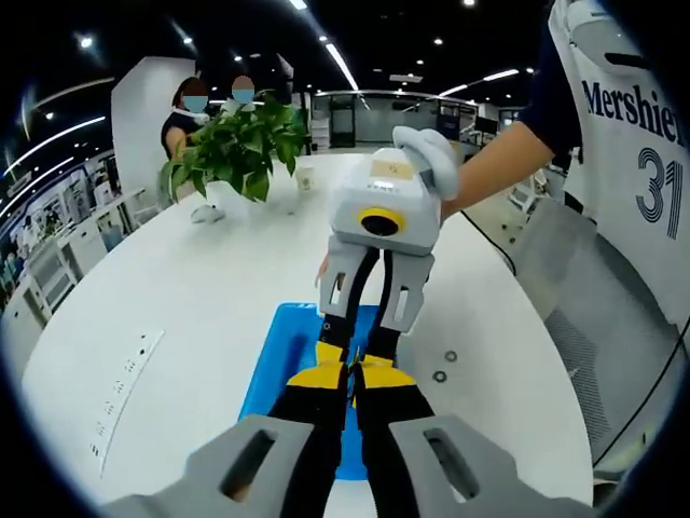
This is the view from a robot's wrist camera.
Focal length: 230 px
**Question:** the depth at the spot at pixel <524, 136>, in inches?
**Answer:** 7.9 inches

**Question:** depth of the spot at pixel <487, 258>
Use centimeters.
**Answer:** 38.8 centimeters

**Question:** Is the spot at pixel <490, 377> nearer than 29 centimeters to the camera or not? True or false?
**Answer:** true

